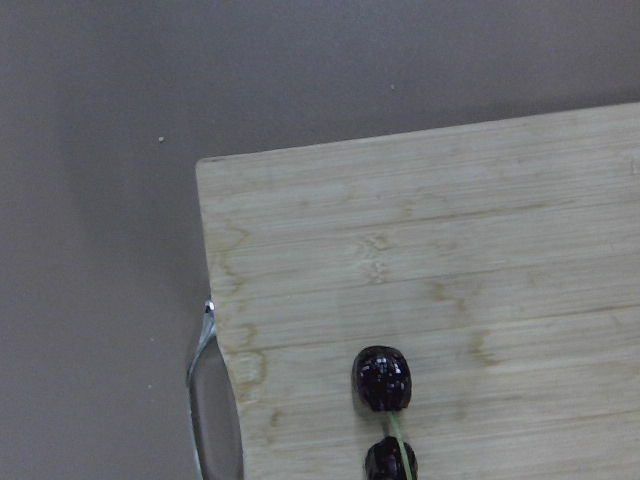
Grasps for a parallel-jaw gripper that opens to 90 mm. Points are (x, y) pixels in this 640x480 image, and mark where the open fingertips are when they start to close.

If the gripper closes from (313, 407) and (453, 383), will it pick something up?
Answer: Yes

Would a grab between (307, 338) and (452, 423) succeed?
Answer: Yes

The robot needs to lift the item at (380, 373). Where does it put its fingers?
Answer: [[327, 380], [433, 371]]

